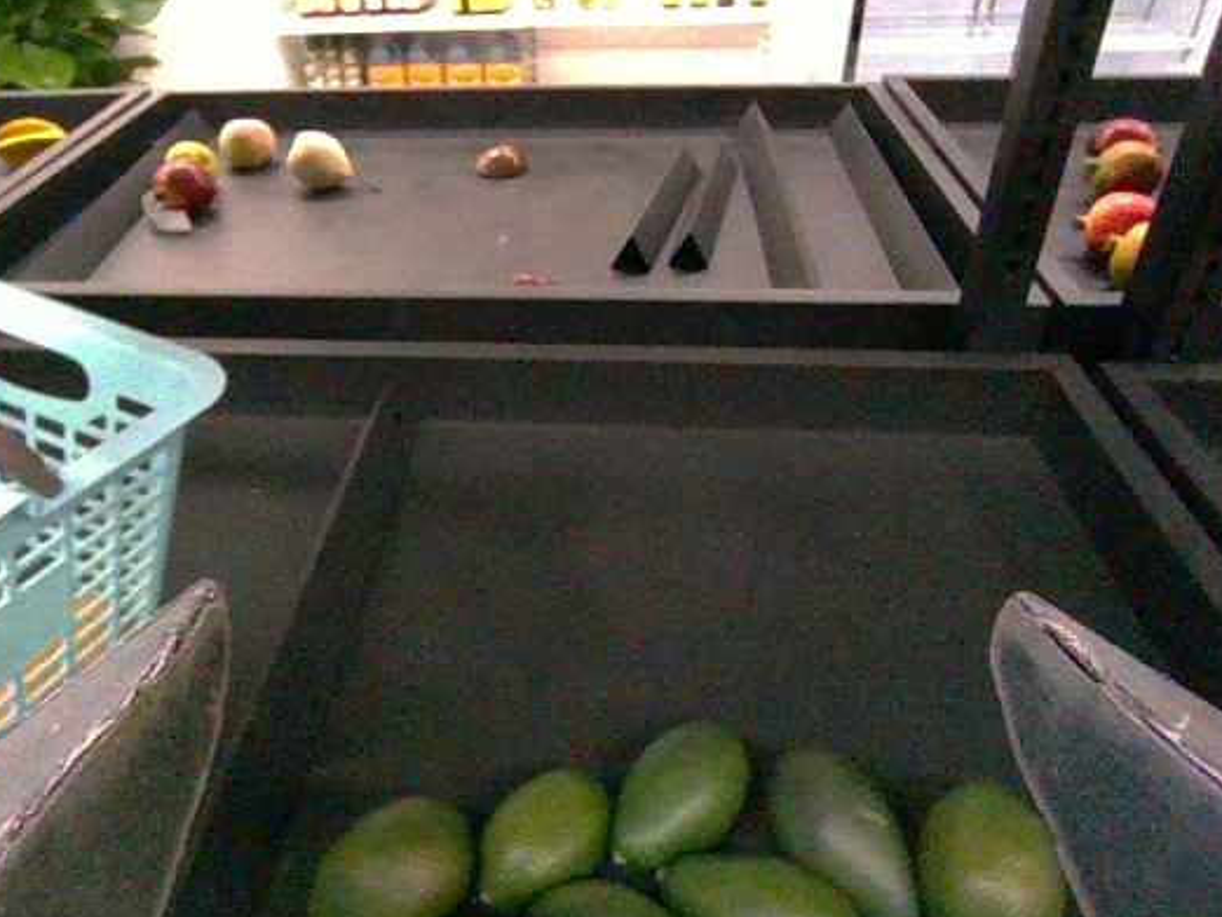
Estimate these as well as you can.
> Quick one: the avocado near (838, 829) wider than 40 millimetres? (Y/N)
Y.
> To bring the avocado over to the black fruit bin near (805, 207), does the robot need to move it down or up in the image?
Up.
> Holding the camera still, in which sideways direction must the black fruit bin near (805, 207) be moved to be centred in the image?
Left.
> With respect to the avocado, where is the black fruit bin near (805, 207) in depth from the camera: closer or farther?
Farther.
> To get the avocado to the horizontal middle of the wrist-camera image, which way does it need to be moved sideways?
Left.
